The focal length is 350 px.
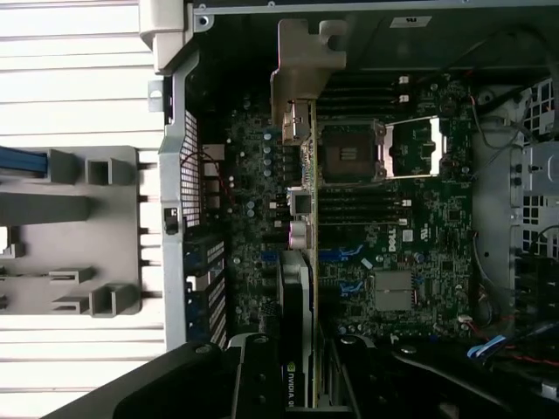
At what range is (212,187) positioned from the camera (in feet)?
1.26

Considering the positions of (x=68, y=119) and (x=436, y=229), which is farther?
(x=68, y=119)

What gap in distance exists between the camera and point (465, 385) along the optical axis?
82 mm

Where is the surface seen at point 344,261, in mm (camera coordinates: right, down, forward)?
(76, 55, 399)

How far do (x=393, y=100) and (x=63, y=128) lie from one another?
39.9cm

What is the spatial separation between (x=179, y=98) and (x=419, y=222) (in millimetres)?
290

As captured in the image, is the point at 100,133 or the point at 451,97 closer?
the point at 451,97

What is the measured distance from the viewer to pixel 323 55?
0.12 m

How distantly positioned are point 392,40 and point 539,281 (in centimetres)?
26.6

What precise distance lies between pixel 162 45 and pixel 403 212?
293mm

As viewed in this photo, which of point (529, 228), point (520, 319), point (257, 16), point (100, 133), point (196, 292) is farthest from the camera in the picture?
point (100, 133)

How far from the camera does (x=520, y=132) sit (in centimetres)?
39.7

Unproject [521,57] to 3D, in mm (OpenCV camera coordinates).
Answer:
(252, -163, 354)

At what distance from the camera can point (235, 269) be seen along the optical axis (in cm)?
40.3

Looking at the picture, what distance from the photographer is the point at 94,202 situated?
1.369ft

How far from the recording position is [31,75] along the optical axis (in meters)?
0.42

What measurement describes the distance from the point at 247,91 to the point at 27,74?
0.915 ft

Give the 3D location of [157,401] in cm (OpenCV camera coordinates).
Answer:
(-2.9, 4.5, 8.2)

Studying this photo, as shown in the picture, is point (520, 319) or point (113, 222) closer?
point (520, 319)

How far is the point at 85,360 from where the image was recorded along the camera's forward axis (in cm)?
43.0

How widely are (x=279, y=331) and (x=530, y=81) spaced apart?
44.6 cm

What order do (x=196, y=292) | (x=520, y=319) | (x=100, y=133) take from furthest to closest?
(x=100, y=133) > (x=520, y=319) > (x=196, y=292)

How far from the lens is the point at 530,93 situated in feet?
1.26
